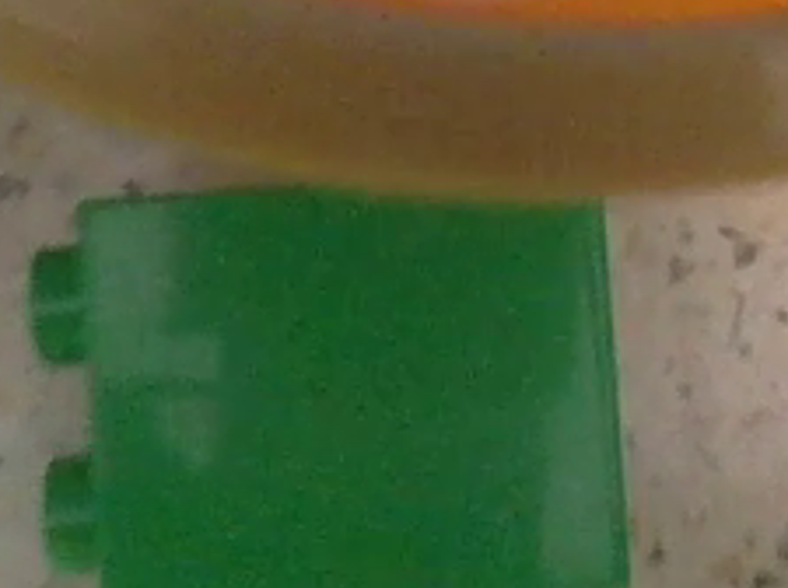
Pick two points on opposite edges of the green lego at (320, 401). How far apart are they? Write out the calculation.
Real size: about 3.8 cm
Edge pixels: (89, 418), (617, 381)
Apparent size = sqrt((617 - 89)^2 + (418 - 381)^2) = 529 px
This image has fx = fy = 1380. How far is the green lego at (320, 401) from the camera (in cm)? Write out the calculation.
Depth = focal length * real size / apparent size = 1380 * 3.8 / 529 = 9.9 cm
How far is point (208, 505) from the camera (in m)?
0.097
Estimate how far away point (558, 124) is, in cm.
4.6
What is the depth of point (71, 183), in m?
0.113
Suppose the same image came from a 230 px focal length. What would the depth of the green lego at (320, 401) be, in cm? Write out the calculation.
Depth = focal length * real size / apparent size = 230 * 3.8 / 529 = 1.7 cm
